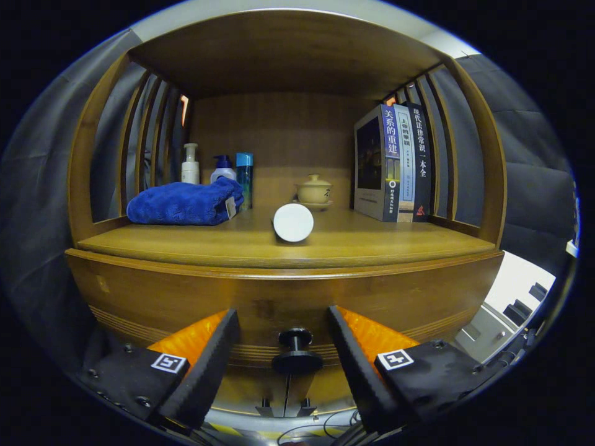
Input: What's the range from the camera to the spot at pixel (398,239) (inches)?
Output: 8.2
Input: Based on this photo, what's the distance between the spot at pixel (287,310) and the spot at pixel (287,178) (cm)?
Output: 42.2
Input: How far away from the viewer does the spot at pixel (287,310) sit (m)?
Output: 0.140
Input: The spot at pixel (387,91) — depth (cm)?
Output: 38.2
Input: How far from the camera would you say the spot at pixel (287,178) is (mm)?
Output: 508
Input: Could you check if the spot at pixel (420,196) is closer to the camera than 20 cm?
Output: nope
